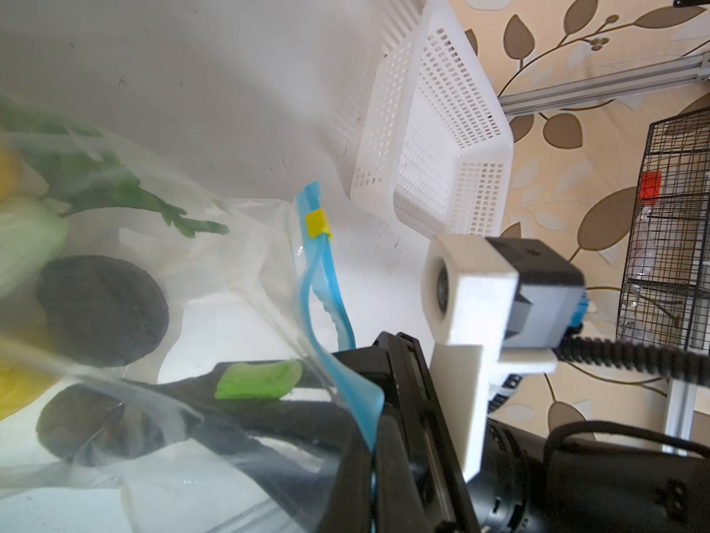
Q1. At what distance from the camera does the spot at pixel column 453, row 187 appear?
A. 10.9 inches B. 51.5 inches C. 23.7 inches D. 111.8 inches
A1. C.

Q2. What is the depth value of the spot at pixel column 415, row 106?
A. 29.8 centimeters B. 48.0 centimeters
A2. B.

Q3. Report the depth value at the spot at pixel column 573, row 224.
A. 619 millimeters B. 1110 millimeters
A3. A.

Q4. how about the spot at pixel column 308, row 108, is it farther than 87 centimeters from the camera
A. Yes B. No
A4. B.

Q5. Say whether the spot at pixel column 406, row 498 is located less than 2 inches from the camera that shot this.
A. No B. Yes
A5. A.

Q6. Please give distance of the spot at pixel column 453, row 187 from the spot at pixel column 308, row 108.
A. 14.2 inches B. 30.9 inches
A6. A.

